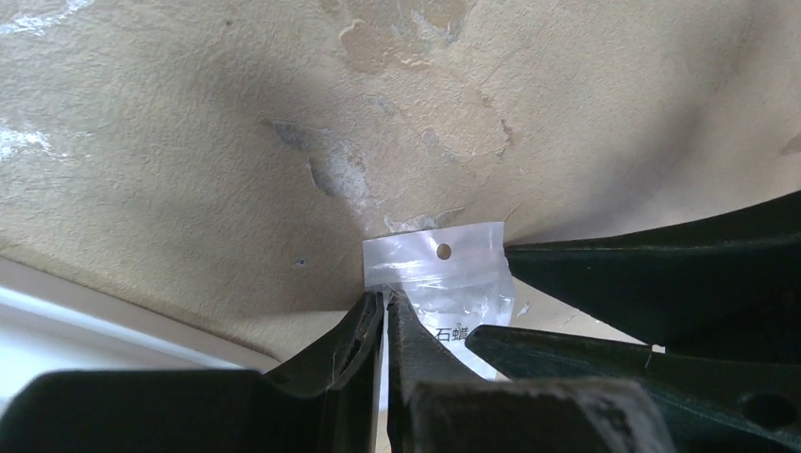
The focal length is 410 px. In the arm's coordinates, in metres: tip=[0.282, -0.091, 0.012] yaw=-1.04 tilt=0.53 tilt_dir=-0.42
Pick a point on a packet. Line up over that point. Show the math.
Packet: at (446, 264)
Spot straight below the gripper: (381, 293)
Error right in the picture ≈ 0.026 m
Error up in the picture ≈ 0.005 m
Picture right, in the arm's axes = (cos(yaw), sin(yaw)) = (cos(-1.04), sin(-1.04)) = (0.506, -0.862)
Picture up, in the arm's axes = (-sin(yaw), cos(yaw)) = (0.862, 0.506)
Move = error right × picture right + error up × picture up = 0.026 × (0.506, -0.862) + 0.005 × (0.862, 0.506) = (0.017, -0.020) m
New position = tip + move = (0.282, -0.091) + (0.017, -0.020) = (0.299, -0.111) m
Length of the move = √(0.017² + (-0.020)²) = 0.026 m
Lined up to begin with (within 0.02 m)? 0.026 ≥ 0.02, so no
